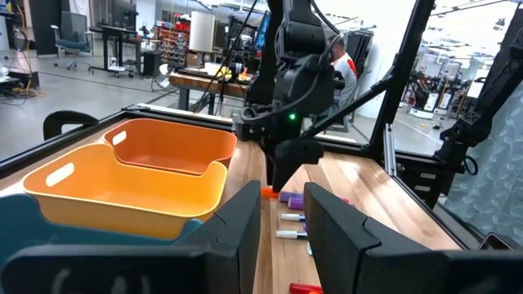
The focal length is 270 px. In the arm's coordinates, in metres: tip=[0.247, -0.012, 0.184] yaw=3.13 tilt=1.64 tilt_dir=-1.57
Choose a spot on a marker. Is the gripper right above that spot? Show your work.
Marker: pixel (282, 233)
Going straight down, the gripper lands: below the picture
Offset right in the picture ≈ 0.049 m
Offset up in the picture ≈ 0.250 m
Picture right, in the arm's axes = (cos(yaw), sin(yaw)) = (cos(3.13), sin(3.13)) = (-1.000, 0.012)
Picture up, in the arm's axes = (-sin(yaw), cos(yaw)) = (-0.012, -1.000)
Move = offset right × picture right + offset up × picture up = 0.049 × (-1.000, 0.012) + 0.250 × (-0.012, -1.000) = (-0.052, -0.249) m
New position = tip + move = (0.247, -0.012) + (-0.052, -0.249) = (0.195, -0.261) m
Distance to move = √((-0.052)² + (-0.249)²) = 0.254 m
Lined up (within 0.02 m)? 0.254 ≥ 0.02, so no
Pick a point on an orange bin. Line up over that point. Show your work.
Orange bin: pixel (96, 193)
Going straight down, the gripper lands: below the picture
Offset right in the picture ≈ -0.239 m
Offset up in the picture ≈ 0.265 m
Picture right, in the arm's axes = (cos(yaw), sin(yaw)) = (cos(3.13), sin(3.13)) = (-1.000, 0.012)
Picture up, in the arm's axes = (-sin(yaw), cos(yaw)) = (-0.012, -1.000)
Move = offset right × picture right + offset up × picture up = -0.239 × (-1.000, 0.012) + 0.265 × (-0.012, -1.000) = (0.236, -0.268) m
New position = tip + move = (0.247, -0.012) + (0.236, -0.268) = (0.483, -0.280) m
Distance to move = √(0.236² + (-0.268)²) = 0.357 m
Lined up before the move (within 0.02 m)? 0.357 ≥ 0.02, so no
